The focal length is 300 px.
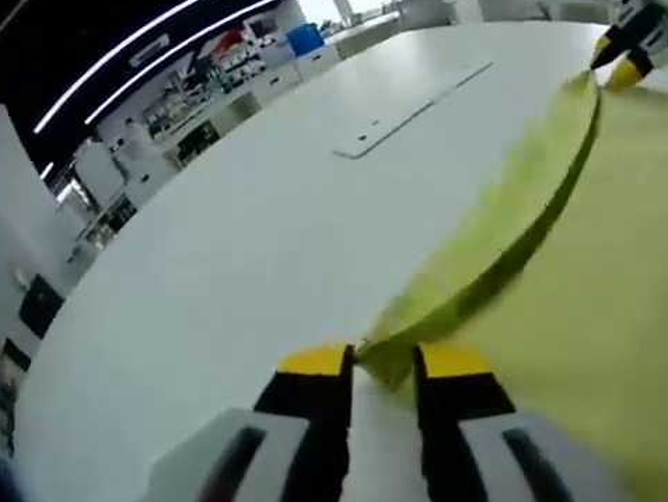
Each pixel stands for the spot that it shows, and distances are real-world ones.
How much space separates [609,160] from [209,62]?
659.1 centimetres

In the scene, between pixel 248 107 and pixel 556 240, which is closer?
pixel 556 240

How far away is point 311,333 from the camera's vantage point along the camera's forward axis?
0.18 meters

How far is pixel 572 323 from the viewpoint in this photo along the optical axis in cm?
9.9

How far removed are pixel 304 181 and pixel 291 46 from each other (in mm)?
2557

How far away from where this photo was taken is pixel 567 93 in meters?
0.20

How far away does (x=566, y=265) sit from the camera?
0.12 meters

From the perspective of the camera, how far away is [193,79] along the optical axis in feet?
16.13

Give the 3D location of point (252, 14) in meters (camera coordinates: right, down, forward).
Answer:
(-2.119, -5.196, 4.935)

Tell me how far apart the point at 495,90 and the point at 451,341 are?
312 mm

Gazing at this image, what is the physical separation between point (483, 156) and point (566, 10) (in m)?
2.37

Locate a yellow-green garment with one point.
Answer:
(647,313)

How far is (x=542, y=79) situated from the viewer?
9.88 inches

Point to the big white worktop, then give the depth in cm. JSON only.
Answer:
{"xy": [241, 243], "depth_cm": 29.0}

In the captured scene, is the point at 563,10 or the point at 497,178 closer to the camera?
the point at 497,178

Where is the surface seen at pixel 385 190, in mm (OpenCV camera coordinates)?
(43, -50, 238)

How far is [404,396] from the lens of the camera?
0.12 m

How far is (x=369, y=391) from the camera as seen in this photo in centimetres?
13.5

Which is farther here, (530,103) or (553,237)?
(530,103)
